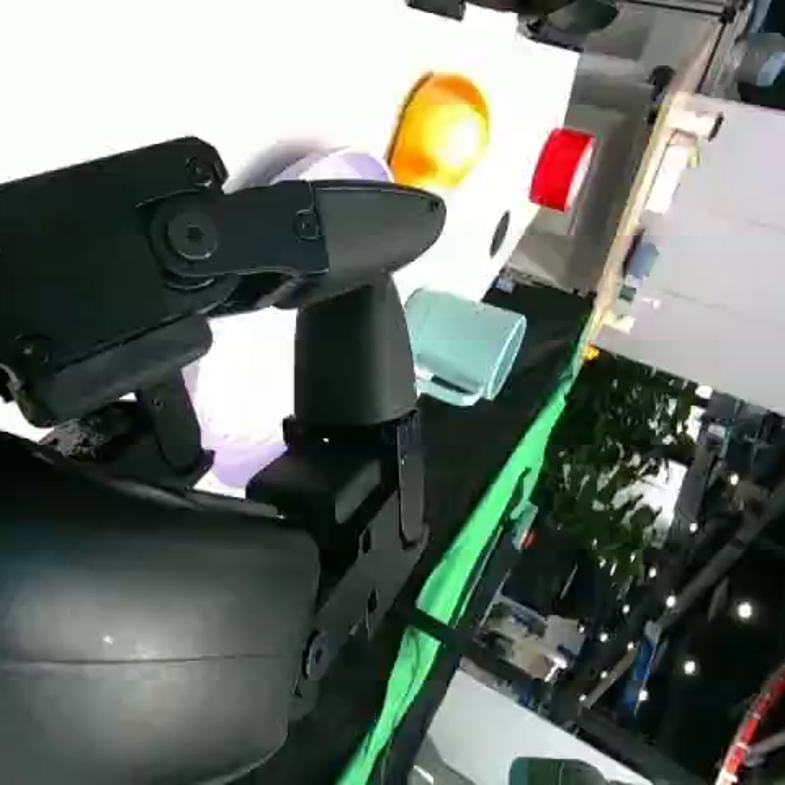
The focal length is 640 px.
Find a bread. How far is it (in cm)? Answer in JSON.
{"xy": [442, 131], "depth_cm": 39.4}
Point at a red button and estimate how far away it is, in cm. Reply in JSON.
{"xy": [561, 169], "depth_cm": 77.0}
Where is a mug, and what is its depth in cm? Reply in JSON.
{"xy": [470, 345], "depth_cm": 53.2}
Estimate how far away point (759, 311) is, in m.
2.33
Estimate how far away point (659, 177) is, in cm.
205.0
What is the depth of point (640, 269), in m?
2.38
